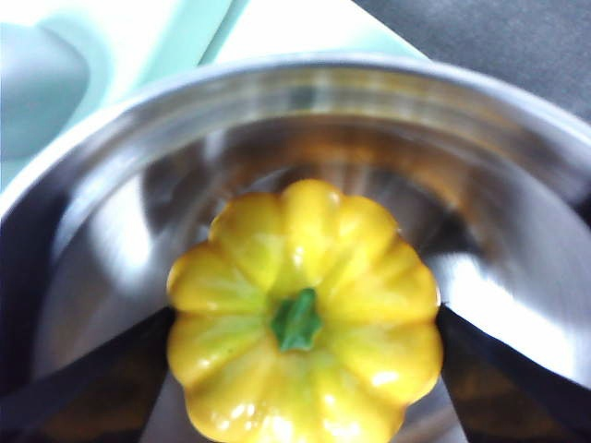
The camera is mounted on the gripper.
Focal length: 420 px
how much do i slide the jaws over and up or down so they're lined up on the yellow pumpkin
(in millimeters) Format: JSON Count right and down as positive.
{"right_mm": 0, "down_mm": -16}

In the approach direction, what's the distance between the fingertips and the steel bowl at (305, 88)? (in millimeters) Format: JSON
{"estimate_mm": 21}

What vertical offset, in the gripper frame, lies between the steel bowl and the gripper's approach axis? (in millimeters) Format: JSON Positive means down.
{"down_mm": -64}

